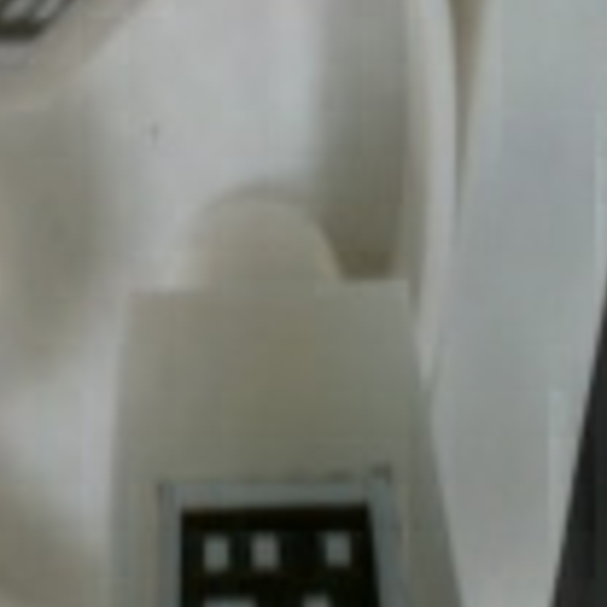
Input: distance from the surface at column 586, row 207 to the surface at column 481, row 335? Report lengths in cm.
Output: 1.5 cm
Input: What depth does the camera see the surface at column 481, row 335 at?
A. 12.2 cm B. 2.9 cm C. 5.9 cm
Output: A
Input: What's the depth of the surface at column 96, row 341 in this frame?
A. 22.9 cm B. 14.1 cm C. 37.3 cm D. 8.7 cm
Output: B
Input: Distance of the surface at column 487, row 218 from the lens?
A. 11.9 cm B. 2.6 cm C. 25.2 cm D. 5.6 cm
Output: A
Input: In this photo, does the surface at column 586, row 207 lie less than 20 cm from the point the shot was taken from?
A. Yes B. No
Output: A
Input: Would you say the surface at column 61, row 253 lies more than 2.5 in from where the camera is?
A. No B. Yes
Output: B
